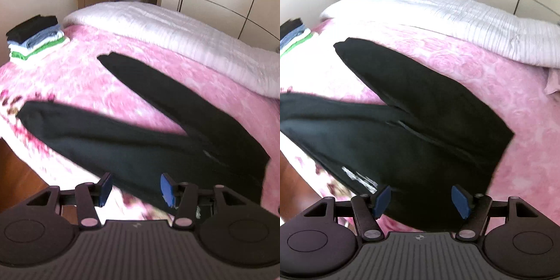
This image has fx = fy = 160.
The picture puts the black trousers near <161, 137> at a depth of 0.477 m.
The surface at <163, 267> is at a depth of 0.038 m.
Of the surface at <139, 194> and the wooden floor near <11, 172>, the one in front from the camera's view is the surface at <139, 194>.
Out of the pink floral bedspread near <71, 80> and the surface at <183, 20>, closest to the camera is the pink floral bedspread near <71, 80>.
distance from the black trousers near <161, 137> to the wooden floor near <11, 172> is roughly 1.197 m
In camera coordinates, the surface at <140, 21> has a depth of 0.781 m.
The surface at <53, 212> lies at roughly 0.061 m from the camera.
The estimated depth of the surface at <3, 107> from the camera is 0.470 m.
